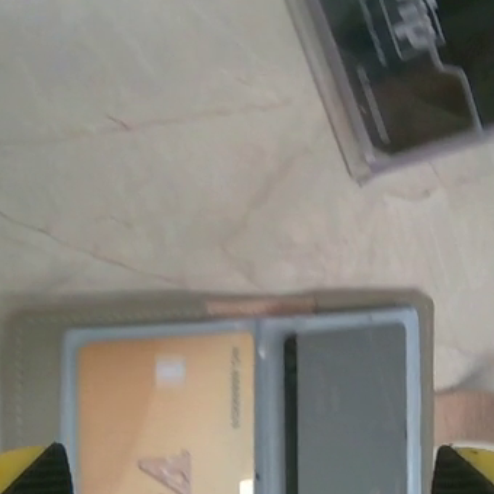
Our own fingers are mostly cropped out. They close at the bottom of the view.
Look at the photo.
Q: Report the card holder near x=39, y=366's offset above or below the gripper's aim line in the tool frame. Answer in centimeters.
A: down 2.2 cm
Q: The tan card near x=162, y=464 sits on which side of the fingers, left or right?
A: left
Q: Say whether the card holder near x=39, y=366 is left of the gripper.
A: yes
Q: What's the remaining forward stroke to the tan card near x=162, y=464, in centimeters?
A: around 5.6 cm
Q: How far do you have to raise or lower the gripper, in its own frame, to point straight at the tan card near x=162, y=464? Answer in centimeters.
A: down 5.4 cm
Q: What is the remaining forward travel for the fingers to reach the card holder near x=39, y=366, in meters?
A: around 0.060 m
